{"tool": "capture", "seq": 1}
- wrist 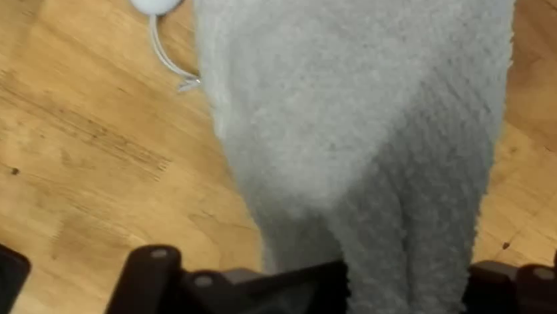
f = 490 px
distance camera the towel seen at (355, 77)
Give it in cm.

About 12.4 cm.

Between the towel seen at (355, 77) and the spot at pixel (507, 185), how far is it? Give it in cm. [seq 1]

Approximately 30.4 cm.

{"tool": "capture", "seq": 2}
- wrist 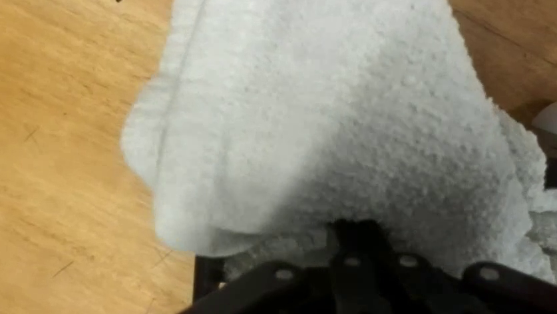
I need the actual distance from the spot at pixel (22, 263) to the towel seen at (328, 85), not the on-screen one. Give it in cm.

Best guess: 27.0 cm.

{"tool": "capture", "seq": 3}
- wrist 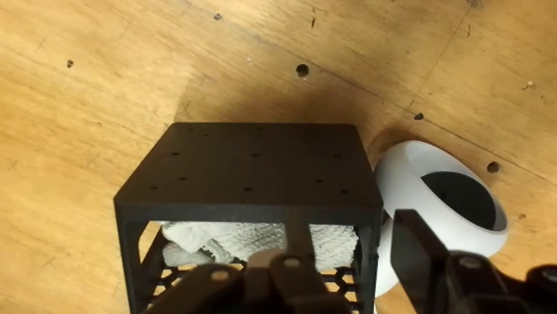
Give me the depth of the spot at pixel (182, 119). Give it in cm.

Around 36.3 cm.

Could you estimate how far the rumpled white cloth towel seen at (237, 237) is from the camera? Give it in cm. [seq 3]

Around 28.1 cm.

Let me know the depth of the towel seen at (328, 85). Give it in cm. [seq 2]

Around 14.2 cm.

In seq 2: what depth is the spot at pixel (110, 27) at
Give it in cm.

About 27.9 cm.

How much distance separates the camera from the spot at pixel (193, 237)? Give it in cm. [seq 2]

Approximately 15.4 cm.

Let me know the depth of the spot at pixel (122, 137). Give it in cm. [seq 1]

Roughly 36.6 cm.

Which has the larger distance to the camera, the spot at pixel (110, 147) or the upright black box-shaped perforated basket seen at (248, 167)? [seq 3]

The spot at pixel (110, 147), by depth.

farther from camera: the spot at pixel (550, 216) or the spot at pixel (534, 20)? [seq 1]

That's the spot at pixel (550, 216).

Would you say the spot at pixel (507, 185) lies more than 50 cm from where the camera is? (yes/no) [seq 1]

No

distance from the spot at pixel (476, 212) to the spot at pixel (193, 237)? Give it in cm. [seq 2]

~8.6 cm

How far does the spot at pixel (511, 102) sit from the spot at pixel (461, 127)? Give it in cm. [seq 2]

About 16.2 cm, straight-line.

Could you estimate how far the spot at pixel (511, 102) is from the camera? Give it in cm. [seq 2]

The depth is 27.9 cm.

